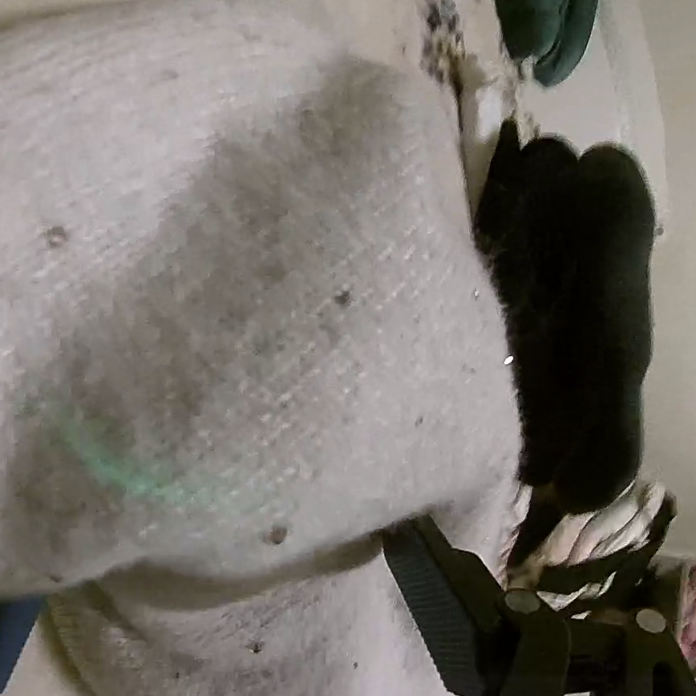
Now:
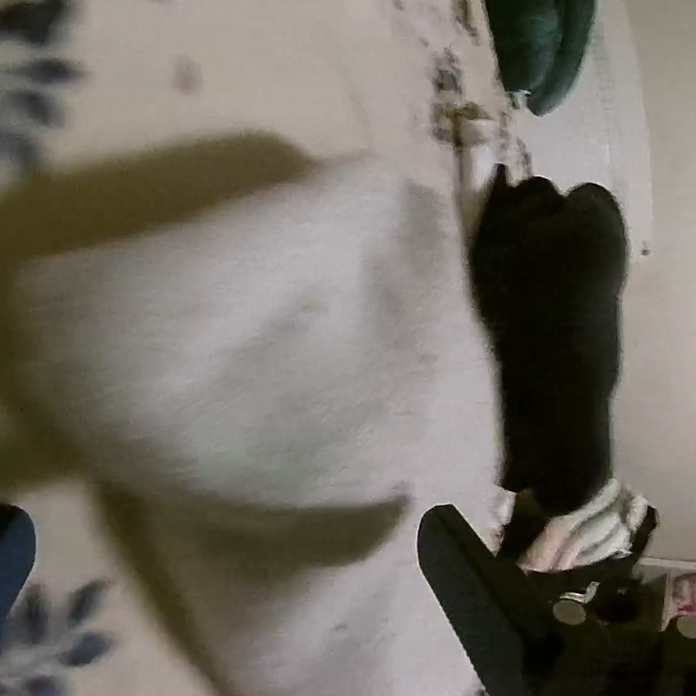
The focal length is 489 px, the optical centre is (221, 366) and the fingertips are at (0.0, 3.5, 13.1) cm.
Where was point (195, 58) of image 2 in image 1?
out of view
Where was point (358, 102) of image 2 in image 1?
[319, 1]
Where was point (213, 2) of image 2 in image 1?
out of view
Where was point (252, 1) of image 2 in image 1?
out of view
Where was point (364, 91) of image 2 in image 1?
out of view
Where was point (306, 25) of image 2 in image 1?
out of view
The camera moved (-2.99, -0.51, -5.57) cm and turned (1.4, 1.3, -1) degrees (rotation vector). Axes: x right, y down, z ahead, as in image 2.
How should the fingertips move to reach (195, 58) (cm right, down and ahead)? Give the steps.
Same point in image 1: out of view, so can't triangulate
Estimated depth ≈ 12.2 cm
Right of the camera ≈ -0.8 cm
Down from the camera ≈ -9.0 cm
Offset = (right, down, depth) - fingertips = (-0.8, -9.0, 12.2) - (0.0, 3.5, 13.1) = (-0.8, -12.5, -0.9) cm
Between the fingers? no
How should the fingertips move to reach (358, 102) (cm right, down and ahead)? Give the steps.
Same point in image 1: (319, 1)
Lens distortion: too large to triangulate
Estimated depth ≈ 20.3 cm
Right of the camera ≈ 6.5 cm
Down from the camera ≈ -12.6 cm
Offset = (right, down, depth) - fingertips = (6.5, -12.6, 20.3) - (0.0, 3.5, 13.1) = (6.5, -16.1, 7.2) cm
Between the fingers? no
